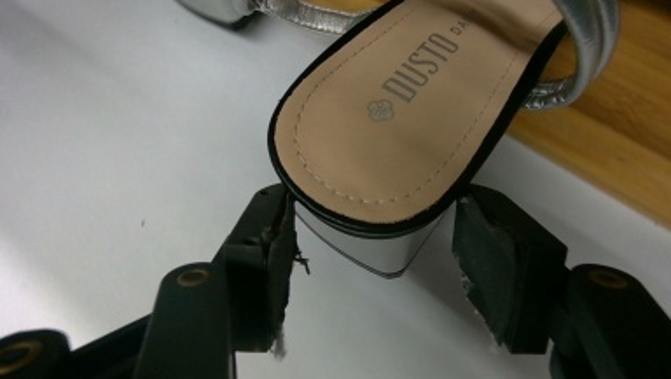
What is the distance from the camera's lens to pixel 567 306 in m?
0.063

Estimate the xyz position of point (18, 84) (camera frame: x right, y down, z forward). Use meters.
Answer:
(-0.172, -0.057, 0.207)

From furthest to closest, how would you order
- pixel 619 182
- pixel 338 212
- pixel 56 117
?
1. pixel 56 117
2. pixel 619 182
3. pixel 338 212

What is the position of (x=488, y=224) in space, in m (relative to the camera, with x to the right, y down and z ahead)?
(0.031, 0.007, 0.077)

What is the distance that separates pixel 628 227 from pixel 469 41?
4.51 inches

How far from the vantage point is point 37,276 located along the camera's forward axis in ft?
0.593

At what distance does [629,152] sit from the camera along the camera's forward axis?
14.5cm

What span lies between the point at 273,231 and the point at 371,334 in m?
0.097

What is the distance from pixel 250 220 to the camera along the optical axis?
0.254 ft

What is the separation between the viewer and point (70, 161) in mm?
191

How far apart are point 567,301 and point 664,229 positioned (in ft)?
0.399

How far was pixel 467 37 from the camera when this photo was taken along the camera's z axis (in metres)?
0.089

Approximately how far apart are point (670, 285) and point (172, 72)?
23.7cm

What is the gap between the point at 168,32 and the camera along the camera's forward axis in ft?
0.652

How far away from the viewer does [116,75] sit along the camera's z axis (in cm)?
19.8

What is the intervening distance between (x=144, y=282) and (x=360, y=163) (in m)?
0.139

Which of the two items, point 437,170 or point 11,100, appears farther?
point 11,100

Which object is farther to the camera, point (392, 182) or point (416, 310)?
point (416, 310)

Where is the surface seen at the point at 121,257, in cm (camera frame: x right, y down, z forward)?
(-9.9, 3.1, 17.6)

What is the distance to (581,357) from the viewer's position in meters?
0.060

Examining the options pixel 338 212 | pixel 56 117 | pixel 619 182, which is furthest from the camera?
pixel 56 117

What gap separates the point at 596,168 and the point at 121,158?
212mm
